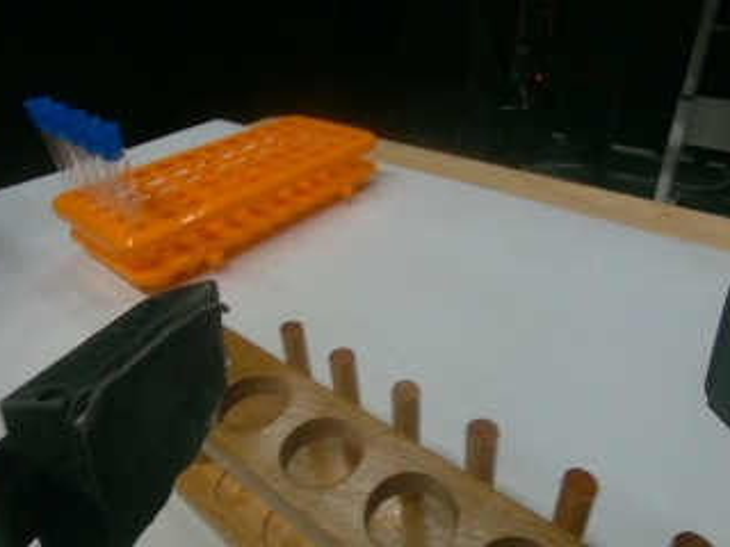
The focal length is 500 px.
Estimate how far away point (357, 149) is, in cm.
44.3
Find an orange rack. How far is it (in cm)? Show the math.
Location: (229, 190)
Edge pixels: (87, 250), (373, 148)
Size in pixels = √((373 - 87)² + (250 - 148)²) = 304 px
Actual size ≈ 24.2 cm
Depth = focal length × actual size / size in pixels = 500 × 24.2 / 304 = 39.8 cm
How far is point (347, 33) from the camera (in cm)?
159.5
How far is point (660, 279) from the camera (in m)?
0.336
